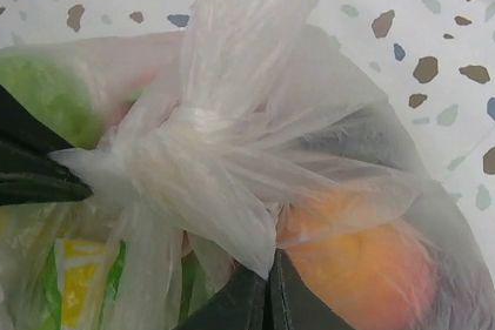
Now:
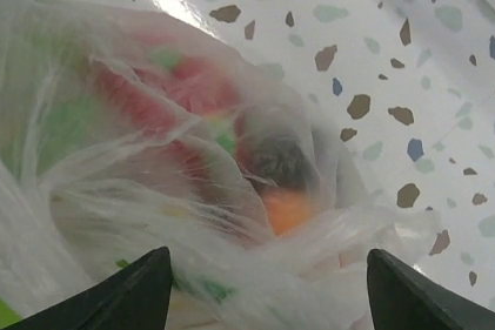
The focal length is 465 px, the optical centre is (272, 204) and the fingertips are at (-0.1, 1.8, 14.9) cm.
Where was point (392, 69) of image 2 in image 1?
[457, 27]
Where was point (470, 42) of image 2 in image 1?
out of view
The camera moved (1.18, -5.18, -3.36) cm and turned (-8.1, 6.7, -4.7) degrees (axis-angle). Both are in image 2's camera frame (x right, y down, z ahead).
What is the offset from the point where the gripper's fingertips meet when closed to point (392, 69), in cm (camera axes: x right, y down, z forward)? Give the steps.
In image 1: (457, 27)
Lens distortion: small
Corrected for the turn = (457, 27) rotated by (8.1, -6.7, 4.7) degrees = (423, -29)
Disparity in y = -29 - 69 = -98 px
Pixels from centre = -29 - 204 = -233 px
Depth = (focal length * move down - pixels from centre * move ahead) / disparity = (465 * (-5.18) - (-233) * (-3.36)) / (-98) = (-2408.7 - 782.88) / (-98) = -3191.58 / (-98) = 32.6 cm
Right of the camera = (x - centre x) * depth / focal length = (392 - 272) * 32.6 / 465 = 8.4 cm
Down from the camera = (y - centre y) * depth / focal length = (69 - 204) * 32.6 / 465 = -9.5 cm
Offset = (right, down, depth) - fingertips = (8.4, -9.5, 32.6) - (-0.1, 1.8, 14.9) = (8.5, -11.3, 17.7) cm
Between the fingers? no
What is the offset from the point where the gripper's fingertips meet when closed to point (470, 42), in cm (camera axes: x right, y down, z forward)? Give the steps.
In image 1: out of view, so can't triangulate
Estimated depth ~ 32.3 cm
Right of the camera ~ 13.9 cm
Down from the camera ~ -11.4 cm
Offset = (right, down, depth) - fingertips = (13.9, -11.4, 32.3) - (-0.1, 1.8, 14.9) = (14.0, -13.2, 17.4) cm
Between the fingers? no
